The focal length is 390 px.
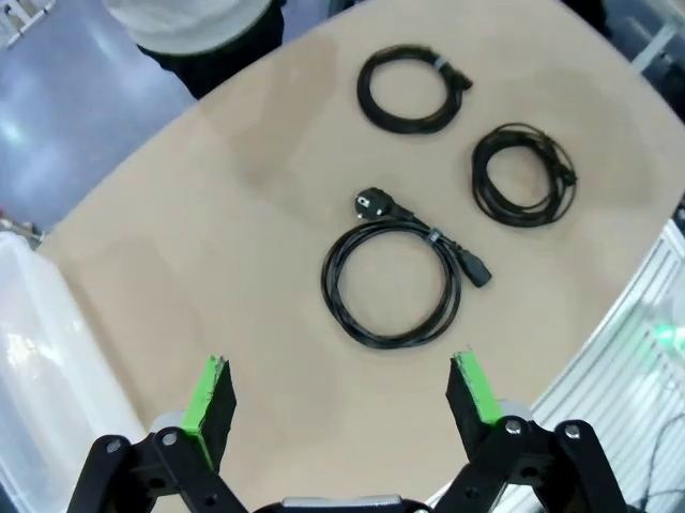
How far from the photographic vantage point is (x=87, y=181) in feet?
4.820

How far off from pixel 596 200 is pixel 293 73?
0.472 metres

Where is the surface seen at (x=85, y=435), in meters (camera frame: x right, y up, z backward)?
(-0.340, -0.229, -0.398)

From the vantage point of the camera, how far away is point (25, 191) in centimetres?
145.8

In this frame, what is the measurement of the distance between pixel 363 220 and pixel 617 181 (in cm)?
39.5

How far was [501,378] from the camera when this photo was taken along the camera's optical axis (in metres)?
0.418

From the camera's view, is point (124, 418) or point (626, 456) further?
point (626, 456)

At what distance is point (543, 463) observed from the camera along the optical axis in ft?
0.291

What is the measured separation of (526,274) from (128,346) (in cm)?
50.5

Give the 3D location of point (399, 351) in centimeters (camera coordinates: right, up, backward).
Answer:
(6.5, -10.0, -42.8)

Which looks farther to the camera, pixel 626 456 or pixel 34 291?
pixel 626 456

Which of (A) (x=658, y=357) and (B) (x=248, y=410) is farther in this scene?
(A) (x=658, y=357)

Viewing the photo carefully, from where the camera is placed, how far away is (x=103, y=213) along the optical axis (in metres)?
0.470

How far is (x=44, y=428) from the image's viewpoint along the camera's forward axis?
39.7 cm

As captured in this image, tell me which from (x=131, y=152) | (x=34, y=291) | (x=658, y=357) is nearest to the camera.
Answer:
(x=34, y=291)

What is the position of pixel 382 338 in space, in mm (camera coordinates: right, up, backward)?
(45, -84, -424)

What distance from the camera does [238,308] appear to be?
0.441 m

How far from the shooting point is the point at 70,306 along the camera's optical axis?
0.415 metres

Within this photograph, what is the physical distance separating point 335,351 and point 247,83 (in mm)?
389

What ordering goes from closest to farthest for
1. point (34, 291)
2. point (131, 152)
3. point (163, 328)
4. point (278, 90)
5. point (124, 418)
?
point (34, 291), point (124, 418), point (163, 328), point (278, 90), point (131, 152)

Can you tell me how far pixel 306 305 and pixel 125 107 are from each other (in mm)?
1674

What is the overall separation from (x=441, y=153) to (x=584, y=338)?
1.005 feet

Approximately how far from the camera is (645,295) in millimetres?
576
